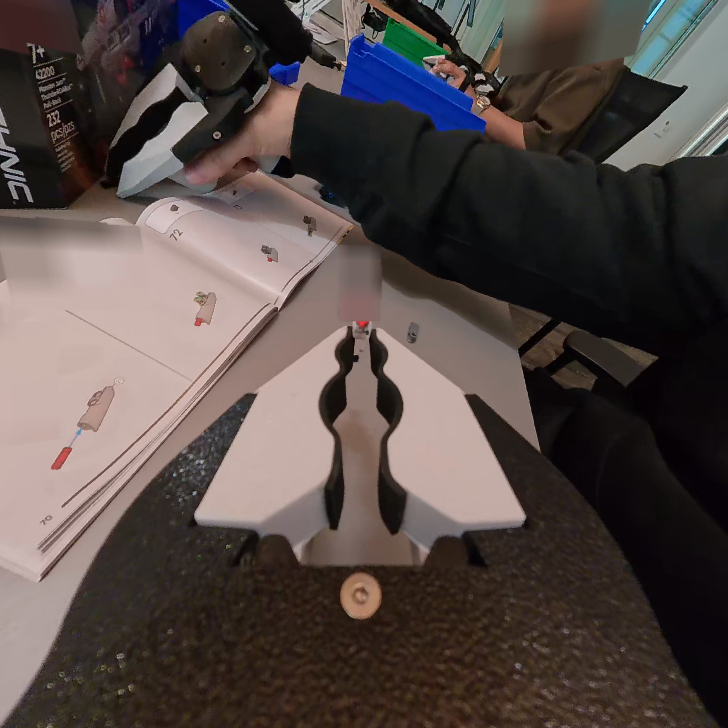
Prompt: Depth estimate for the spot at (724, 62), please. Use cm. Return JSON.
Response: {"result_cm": 268.8}

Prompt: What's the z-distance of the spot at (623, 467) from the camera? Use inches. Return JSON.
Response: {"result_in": 10.3}

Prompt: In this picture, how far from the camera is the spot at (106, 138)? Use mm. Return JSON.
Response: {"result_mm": 276}

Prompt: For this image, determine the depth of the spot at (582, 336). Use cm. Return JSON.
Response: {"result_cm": 54.8}

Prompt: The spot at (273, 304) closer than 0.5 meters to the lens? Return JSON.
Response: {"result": true}

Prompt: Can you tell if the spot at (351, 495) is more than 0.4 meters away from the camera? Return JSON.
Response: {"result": false}

